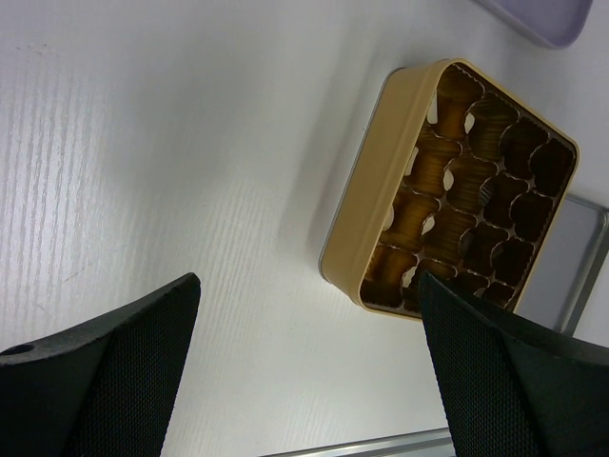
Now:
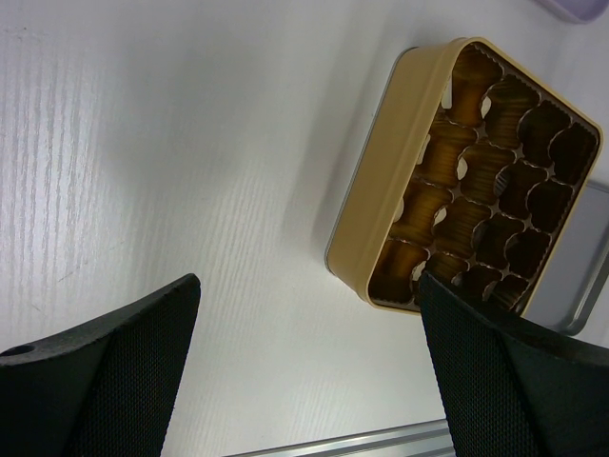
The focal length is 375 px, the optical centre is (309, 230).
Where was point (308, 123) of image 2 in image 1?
[304, 135]
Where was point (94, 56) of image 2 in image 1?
[107, 71]
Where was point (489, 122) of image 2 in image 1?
[473, 137]
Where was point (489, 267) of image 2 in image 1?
[476, 274]
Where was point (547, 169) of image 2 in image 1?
[528, 181]
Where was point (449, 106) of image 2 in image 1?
[435, 121]
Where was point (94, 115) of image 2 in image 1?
[104, 124]
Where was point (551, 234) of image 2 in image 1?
[534, 244]
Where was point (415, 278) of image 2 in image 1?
[405, 284]
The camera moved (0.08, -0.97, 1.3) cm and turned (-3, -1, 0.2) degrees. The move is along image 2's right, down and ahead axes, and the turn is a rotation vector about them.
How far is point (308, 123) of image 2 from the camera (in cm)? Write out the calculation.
In image 1: (304, 135)
Lens distortion: small
Without the rotation = (304, 135) rotated by (3, 1, -0.2) degrees = (310, 114)
Shift in y = 114 − 123 = -9 px, too small to triangulate
Estimated depth ≈ 24.9 cm
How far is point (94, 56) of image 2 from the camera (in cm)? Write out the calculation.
In image 1: (107, 71)
Lens distortion: small
Without the rotation = (107, 71) rotated by (3, 1, -0.2) degrees = (110, 50)
Shift in x = 110 − 94 = 16 px
Pixels from centre = 110 − 309 = -199 px
Depth = (focal length × move right − pixels from centre × move ahead) / shift = (375 × 0.08 − (-199) × 1.3) / 16 = (30 − (-258.7)) / 16 = 288.7 / 16 = 18.0 cm
